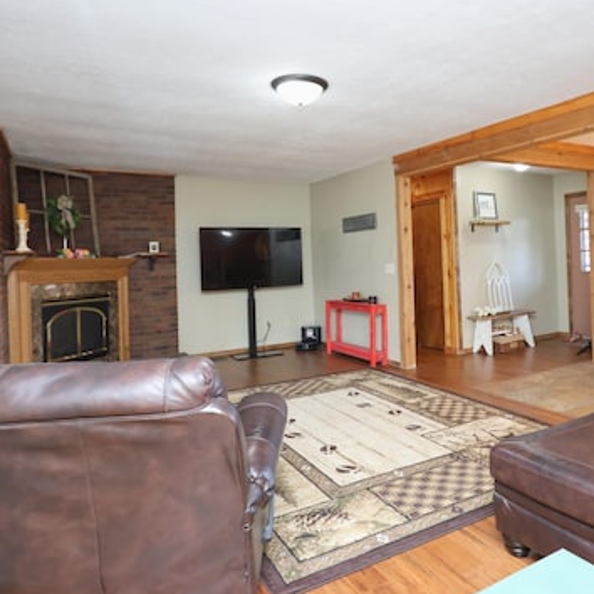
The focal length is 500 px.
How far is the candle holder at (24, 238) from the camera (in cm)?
422.3
